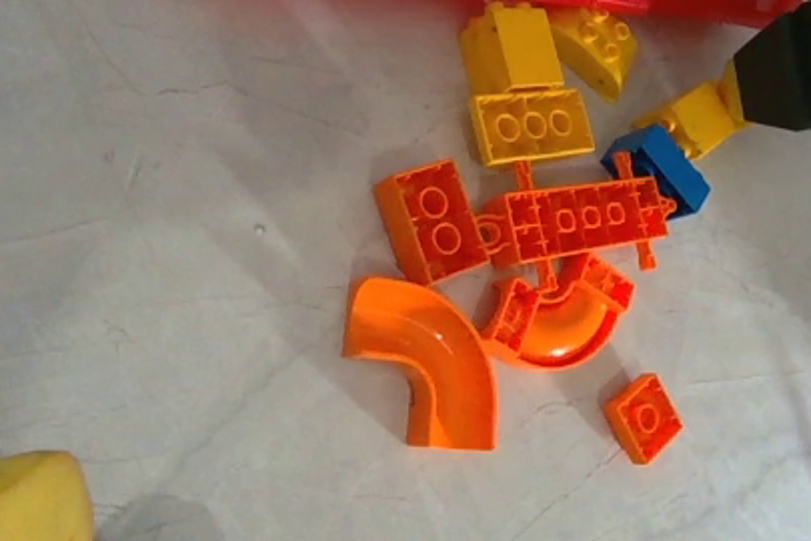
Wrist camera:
[request] If a robot misplaced the blue brick at 655,153 onto the yellow brick at 509,47's location, which direction in the image fixes it, right or left?
[reply] right
[request] If air were blown at the blue brick at 655,153 from the photo's middle outward, which way would the blue brick at 655,153 be pushed, right or left?
[reply] right
[request] A graduated filter darkens the photo progressively toward its top edge. Which of the yellow brick at 509,47 or the blue brick at 655,153 gets darkened more?
[reply] the yellow brick
[request] If this photo were flipped upside down, would the yellow brick at 509,47 appear below the blue brick at 655,153?
[reply] yes
